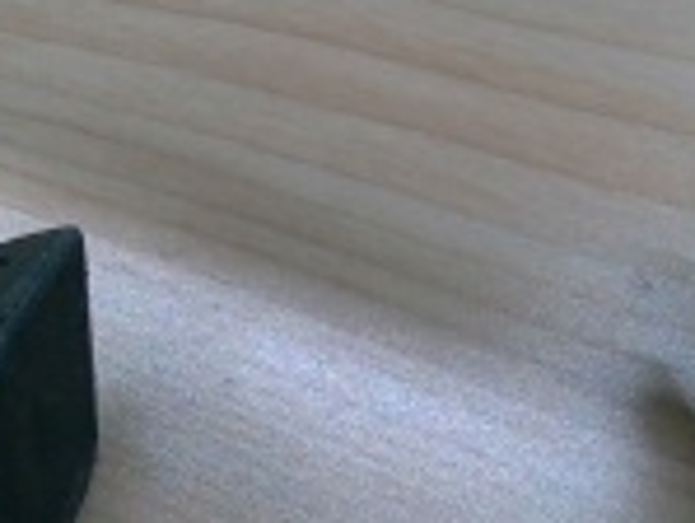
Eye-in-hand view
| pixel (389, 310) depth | 11.3 centimetres |
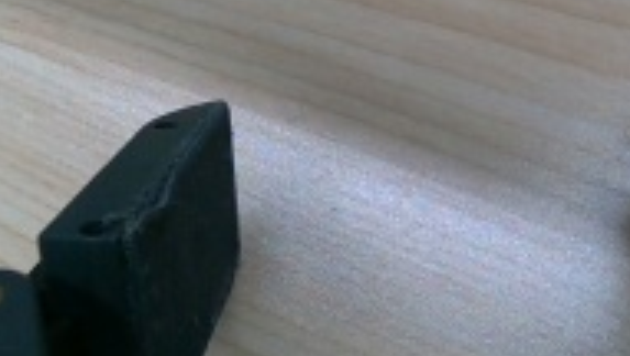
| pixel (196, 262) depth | 8.0 centimetres |
